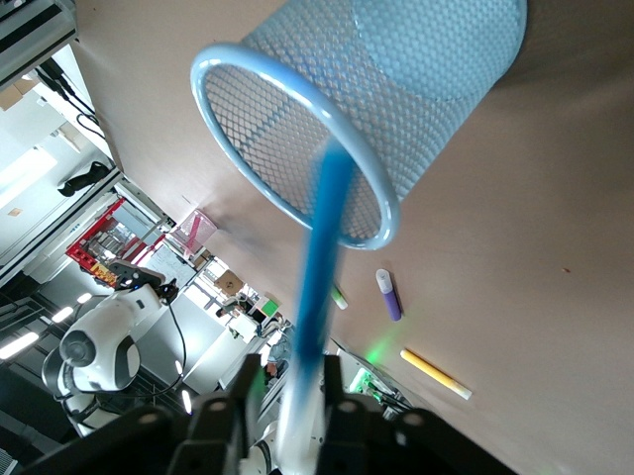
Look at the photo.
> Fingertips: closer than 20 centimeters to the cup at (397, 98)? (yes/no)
yes
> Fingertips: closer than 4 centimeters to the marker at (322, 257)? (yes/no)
no
